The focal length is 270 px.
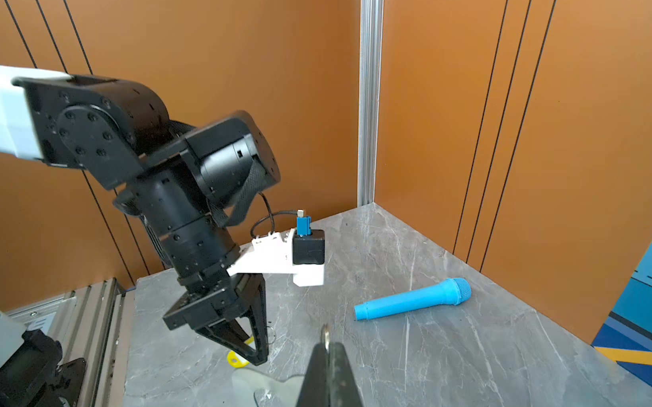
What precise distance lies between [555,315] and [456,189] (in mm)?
286

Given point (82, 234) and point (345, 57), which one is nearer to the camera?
point (82, 234)

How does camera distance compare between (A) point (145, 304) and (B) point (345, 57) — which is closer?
(A) point (145, 304)

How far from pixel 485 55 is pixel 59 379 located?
891mm

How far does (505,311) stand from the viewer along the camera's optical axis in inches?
20.45

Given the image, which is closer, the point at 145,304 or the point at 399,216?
the point at 145,304

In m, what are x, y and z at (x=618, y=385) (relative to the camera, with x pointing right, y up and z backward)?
(0.439, -0.256, -0.399)

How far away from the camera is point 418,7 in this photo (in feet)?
1.96

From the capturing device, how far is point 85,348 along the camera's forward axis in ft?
1.61

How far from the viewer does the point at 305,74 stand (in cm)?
68.6

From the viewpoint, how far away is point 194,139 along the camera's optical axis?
0.726ft

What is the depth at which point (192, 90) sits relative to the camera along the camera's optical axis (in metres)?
0.58

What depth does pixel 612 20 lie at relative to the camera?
349 mm

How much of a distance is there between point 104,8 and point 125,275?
527 millimetres

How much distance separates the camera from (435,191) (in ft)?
2.21

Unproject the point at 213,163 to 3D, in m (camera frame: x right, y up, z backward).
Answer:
(-0.094, 0.032, -0.225)

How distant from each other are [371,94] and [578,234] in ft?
1.83
